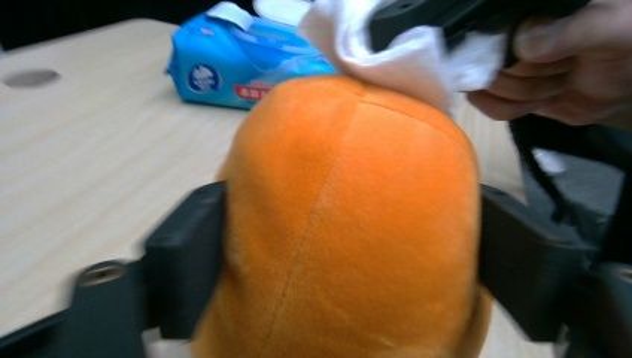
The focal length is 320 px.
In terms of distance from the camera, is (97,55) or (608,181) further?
(608,181)

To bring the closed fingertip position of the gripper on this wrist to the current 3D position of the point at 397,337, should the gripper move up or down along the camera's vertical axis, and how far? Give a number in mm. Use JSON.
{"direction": "down", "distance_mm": 28}

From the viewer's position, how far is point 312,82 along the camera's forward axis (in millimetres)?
87

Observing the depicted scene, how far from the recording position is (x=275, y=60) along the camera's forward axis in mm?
310

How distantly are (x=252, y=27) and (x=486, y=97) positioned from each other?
25.5cm

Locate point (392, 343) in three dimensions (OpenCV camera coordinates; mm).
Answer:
(17, 37, 72)

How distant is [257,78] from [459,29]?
0.791ft

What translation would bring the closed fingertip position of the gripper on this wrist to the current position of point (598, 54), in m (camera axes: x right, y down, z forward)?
(0.116, -0.063, 0.030)

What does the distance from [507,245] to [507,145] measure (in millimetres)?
307

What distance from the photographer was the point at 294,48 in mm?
322

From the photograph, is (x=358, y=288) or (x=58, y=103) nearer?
(x=358, y=288)

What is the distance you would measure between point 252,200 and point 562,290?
72mm

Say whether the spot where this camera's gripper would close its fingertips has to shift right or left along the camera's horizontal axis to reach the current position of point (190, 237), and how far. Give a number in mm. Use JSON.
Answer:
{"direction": "left", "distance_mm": 35}

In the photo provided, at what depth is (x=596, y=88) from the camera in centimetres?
16.9

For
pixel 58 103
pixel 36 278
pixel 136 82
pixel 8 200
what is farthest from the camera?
pixel 136 82

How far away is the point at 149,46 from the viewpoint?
1.498ft

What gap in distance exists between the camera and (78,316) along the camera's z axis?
5.2cm

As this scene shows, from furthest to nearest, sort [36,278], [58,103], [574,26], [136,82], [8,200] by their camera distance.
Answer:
[136,82]
[58,103]
[8,200]
[36,278]
[574,26]

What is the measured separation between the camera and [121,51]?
0.436 m

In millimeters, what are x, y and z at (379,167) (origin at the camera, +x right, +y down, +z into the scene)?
(15, -3, 75)

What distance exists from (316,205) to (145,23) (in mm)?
603

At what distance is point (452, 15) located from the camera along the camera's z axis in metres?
0.098

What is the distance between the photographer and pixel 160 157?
0.895ft

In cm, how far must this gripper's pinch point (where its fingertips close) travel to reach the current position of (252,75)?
23.8

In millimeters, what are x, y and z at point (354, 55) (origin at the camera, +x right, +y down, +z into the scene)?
(11, -36, 95)

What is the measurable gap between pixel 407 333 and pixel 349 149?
4.4cm

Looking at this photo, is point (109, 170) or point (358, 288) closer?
point (358, 288)
